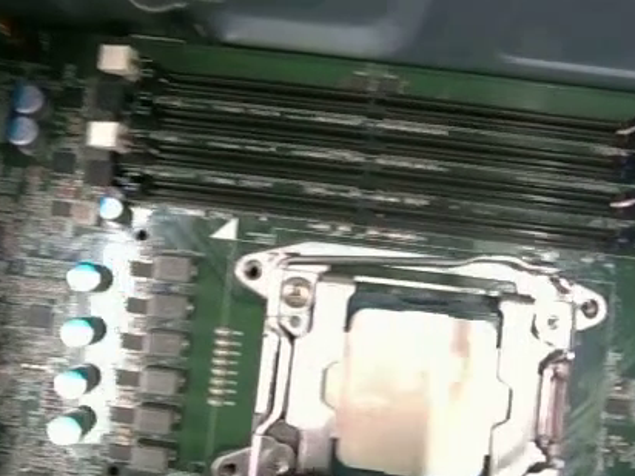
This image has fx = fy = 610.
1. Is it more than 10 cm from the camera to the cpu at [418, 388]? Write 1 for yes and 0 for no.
1
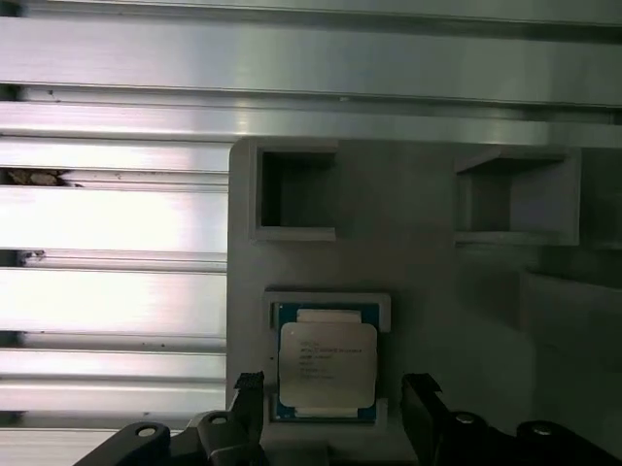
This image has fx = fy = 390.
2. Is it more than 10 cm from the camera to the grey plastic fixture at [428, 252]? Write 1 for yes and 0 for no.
1
